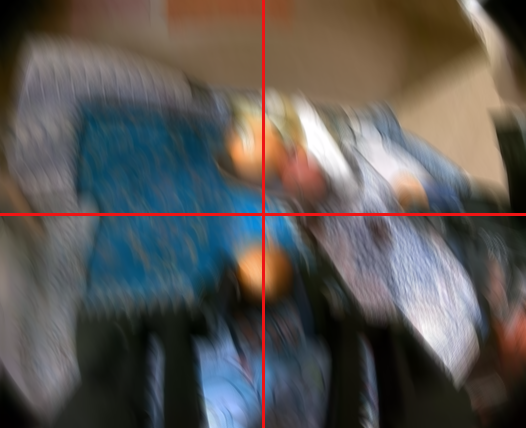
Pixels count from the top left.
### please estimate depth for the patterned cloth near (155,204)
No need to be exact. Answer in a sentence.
The patterned cloth near (155,204) is at a depth of 19 cm.

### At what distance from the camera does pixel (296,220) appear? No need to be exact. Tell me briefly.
The camera sees pixel (296,220) at a depth of 20 cm.

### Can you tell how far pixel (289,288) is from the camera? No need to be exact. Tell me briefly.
Pixel (289,288) is at a depth of 15 cm.

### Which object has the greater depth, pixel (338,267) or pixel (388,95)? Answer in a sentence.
Ranking pixel (338,267) and pixel (388,95) by depth, the farther comes out as pixel (388,95).

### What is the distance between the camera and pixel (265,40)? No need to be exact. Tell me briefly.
Pixel (265,40) sits 24 cm from the camera.

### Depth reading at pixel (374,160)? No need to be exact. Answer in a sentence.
As far as I can tell, pixel (374,160) is 31 cm from the camera.

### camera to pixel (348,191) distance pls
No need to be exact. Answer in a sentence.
As far as I can tell, pixel (348,191) is 22 cm from the camera.

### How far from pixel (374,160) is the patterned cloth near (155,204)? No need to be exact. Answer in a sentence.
The straight-line distance between the patterned cloth near (155,204) and pixel (374,160) is 35 cm.

